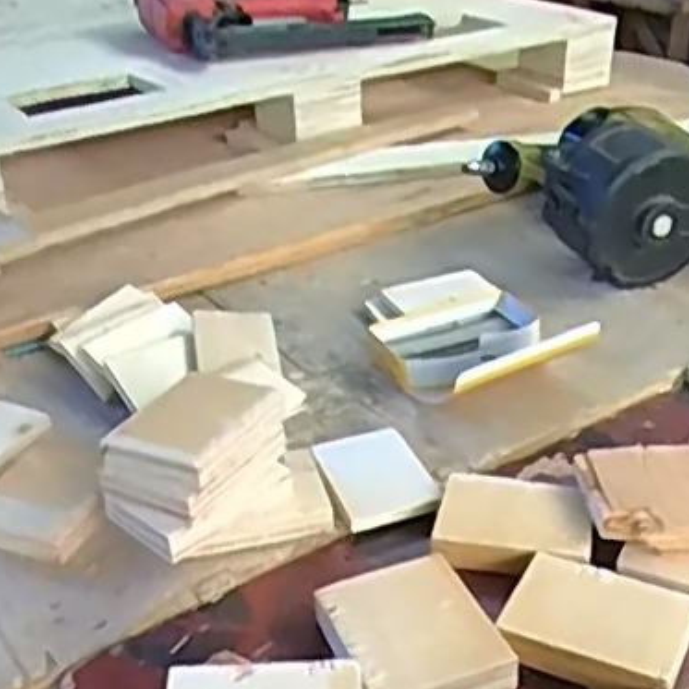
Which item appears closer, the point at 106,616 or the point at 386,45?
the point at 106,616

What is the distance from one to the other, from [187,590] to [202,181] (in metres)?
0.542

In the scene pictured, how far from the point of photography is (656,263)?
2.906ft

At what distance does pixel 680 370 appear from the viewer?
30.33 inches

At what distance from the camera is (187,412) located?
0.607m

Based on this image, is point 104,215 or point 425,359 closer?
point 425,359

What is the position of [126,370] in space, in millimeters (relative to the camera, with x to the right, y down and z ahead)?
(-160, 19, 768)

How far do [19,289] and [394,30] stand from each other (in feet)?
1.904

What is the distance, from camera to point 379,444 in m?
0.695

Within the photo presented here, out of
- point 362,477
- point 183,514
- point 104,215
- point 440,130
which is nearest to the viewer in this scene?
point 183,514

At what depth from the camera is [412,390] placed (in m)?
0.763

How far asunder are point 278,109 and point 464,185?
0.754 feet

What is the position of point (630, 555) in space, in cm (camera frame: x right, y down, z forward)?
(16.0, 11.8, 57.1)

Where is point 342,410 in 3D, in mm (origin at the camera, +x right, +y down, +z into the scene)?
(-1, 49, 756)

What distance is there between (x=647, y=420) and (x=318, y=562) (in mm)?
269

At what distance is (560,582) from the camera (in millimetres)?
552

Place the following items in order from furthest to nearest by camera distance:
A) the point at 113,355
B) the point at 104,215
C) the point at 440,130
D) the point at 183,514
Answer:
the point at 440,130, the point at 104,215, the point at 113,355, the point at 183,514

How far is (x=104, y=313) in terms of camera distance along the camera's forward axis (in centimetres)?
82.0

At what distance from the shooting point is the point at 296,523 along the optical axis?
620mm

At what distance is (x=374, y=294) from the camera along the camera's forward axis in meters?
0.889

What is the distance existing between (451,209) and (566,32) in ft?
1.270

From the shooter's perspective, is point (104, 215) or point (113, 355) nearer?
point (113, 355)

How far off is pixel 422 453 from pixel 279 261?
325mm
